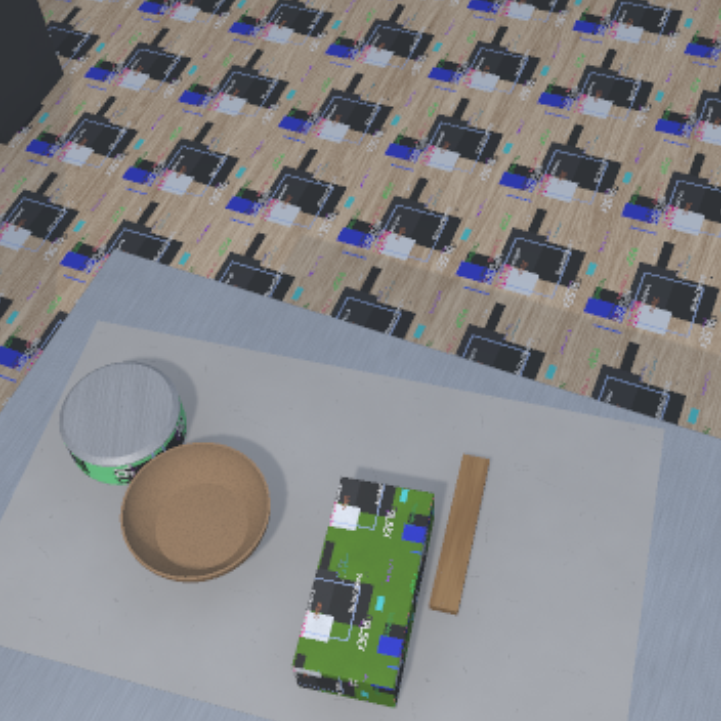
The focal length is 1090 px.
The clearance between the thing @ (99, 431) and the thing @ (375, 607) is 4.9 inches.
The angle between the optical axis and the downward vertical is 34 deg.
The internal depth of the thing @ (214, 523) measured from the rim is 1.0 inches.
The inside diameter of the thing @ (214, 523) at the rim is 3.7 inches.
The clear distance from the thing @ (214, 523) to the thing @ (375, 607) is 1.6 inches.
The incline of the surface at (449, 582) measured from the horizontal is 1 deg.
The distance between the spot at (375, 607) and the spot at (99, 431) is 9.0 inches.
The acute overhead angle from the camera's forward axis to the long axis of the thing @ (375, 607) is 17 deg.
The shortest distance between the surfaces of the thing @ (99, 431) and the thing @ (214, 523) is 0.2 inches.
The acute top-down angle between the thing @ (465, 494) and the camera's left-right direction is 76 deg.
